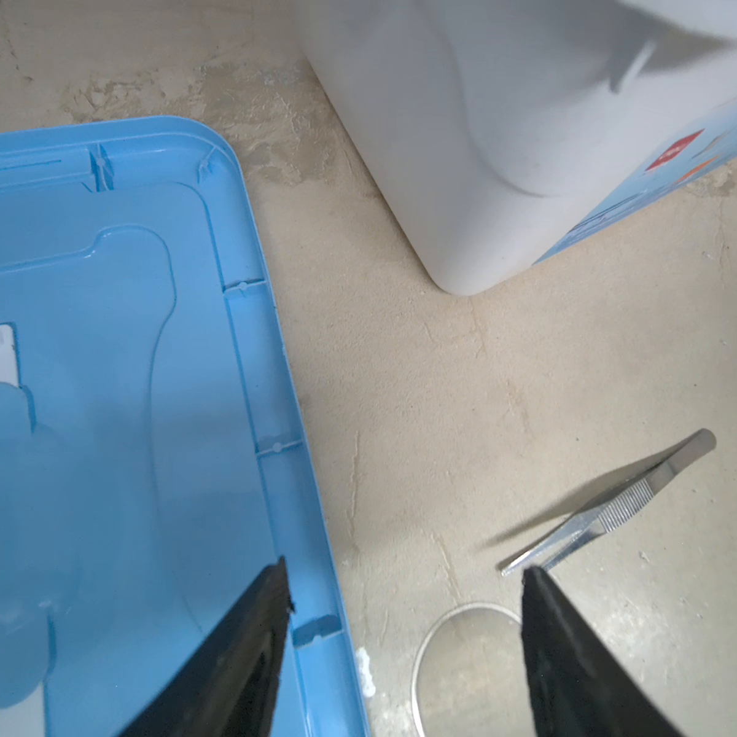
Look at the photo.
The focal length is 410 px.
So how far away from us is the blue plastic lid at (77, 484) in this picture? (Unit: cm)
17.3

Find the left/right offset of the blue plastic lid at (77, 484) relative to the tips of the gripper. (Unit: cm)
13.5 to the left

